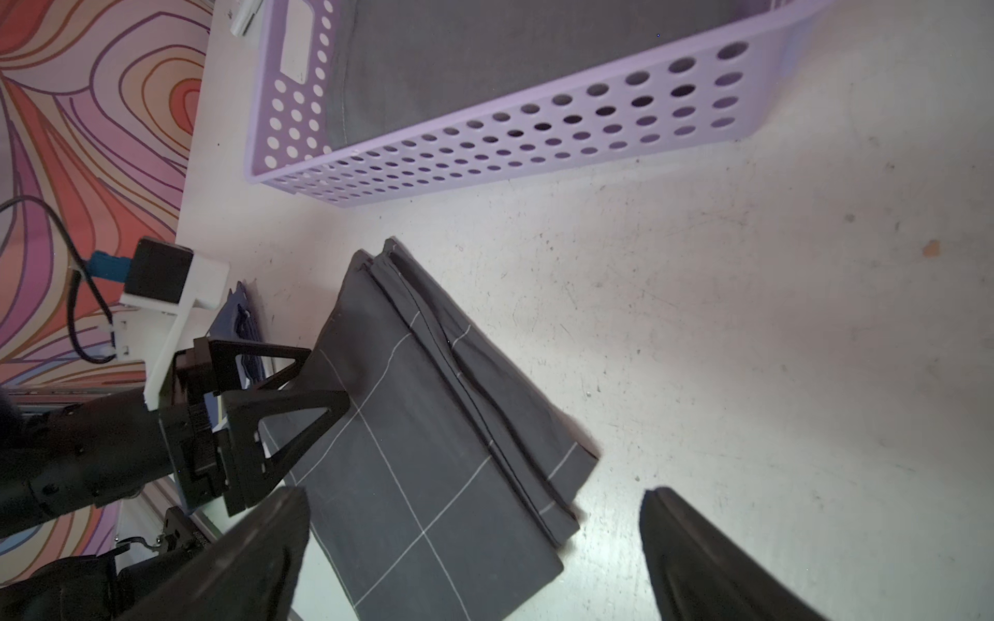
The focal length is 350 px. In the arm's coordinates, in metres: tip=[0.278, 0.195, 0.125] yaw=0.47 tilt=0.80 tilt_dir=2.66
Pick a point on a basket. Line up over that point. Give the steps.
Basket: at (688, 93)
Where the gripper would land: (592, 438)
Gap right in the image ≈ 0.058 m
Gap up in the image ≈ 0.138 m
Image right, in the arm's axes = (cos(yaw), sin(yaw)) = (cos(0.47), sin(0.47)) = (0.892, 0.453)
Image up, in the arm's axes = (-sin(yaw), cos(yaw)) = (-0.453, 0.892)
Move = gap right × image right + gap up × image up = 0.058 × (0.892, 0.453) + 0.138 × (-0.453, 0.892) = (-0.011, 0.149) m
New position = tip + move = (0.278, 0.195) + (-0.011, 0.149) = (0.267, 0.344) m
Length of the move = √((-0.011)² + 0.149²) = 0.149 m
Lined up before moving (within 0.02 m)? 0.149 ≥ 0.02, so no
